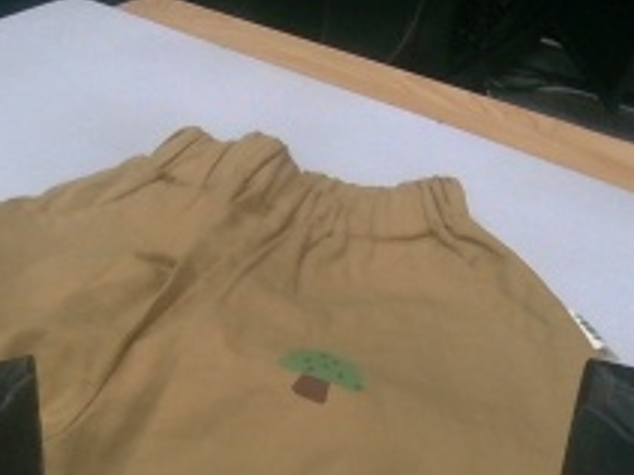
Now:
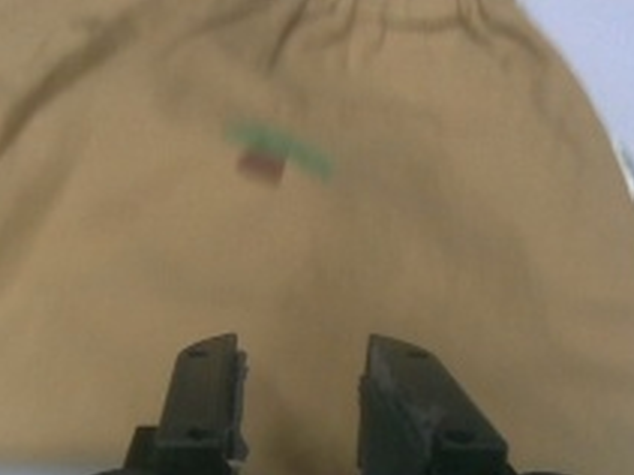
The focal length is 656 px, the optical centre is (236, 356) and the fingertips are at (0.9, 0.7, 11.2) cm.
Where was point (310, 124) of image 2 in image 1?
[336, 334]
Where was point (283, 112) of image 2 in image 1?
[315, 329]
